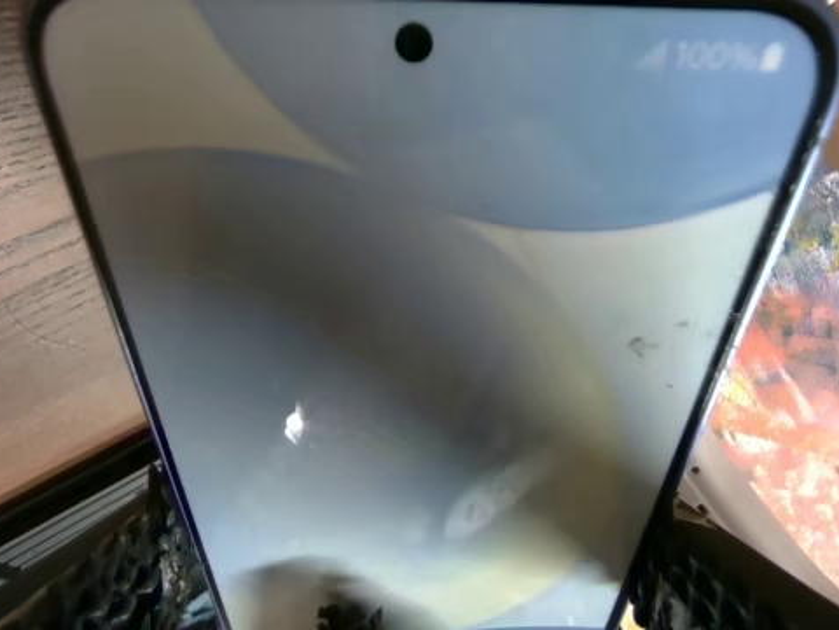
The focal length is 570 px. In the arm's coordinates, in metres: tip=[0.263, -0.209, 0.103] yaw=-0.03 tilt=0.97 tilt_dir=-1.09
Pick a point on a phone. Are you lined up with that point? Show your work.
Phone: at (434, 202)
Spot straight below the gripper: (416, 517)
Gap right in the picture ≈ 0.021 m
Gap up in the picture ≈ 0.047 m
Picture right, in the arm's axes = (cos(yaw), sin(yaw)) = (cos(-0.03), sin(-0.03)) = (1.000, -0.030)
Picture up, in the arm's axes = (-sin(yaw), cos(yaw)) = (0.030, 1.000)
Move = gap right * picture right + gap up * picture up = 0.021 * (1.000, -0.030) + 0.047 * (0.030, 1.000) = (0.022, 0.046) m
Target = tip + move = (0.263, -0.209) + (0.022, 0.046) = (0.285, -0.163) m
Length of the move = sqrt(0.022^2 + 0.046^2) = 0.051 m
Lined up (within 0.02 m)? 0.051 >= 0.02, so no
